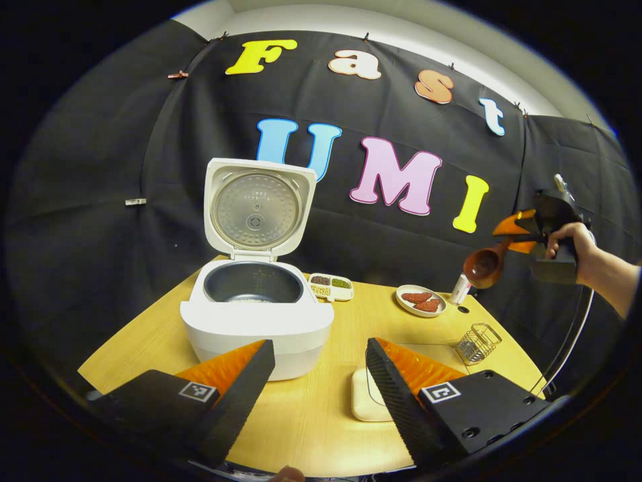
<question>Please tell me whether the open white rice cooker at pixel (257, 314) or the point at (154, 337) is farther from the camera.</question>
<answer>the point at (154, 337)</answer>
<question>Camera distance of the point at (232, 199)? [cm]</question>
<answer>roughly 43.5 cm</answer>
<question>In this photo, does the point at (270, 263) lie less than 100 cm from the point the shot was taken from?</question>
<answer>yes</answer>
<question>The point at (270, 263) from the open white rice cooker at pixel (257, 314), distance? [cm]</question>
<answer>roughly 24.8 cm</answer>
<question>Can you tell how far the point at (347, 165) is from the camera? [cm]</question>
<answer>roughly 77.5 cm</answer>
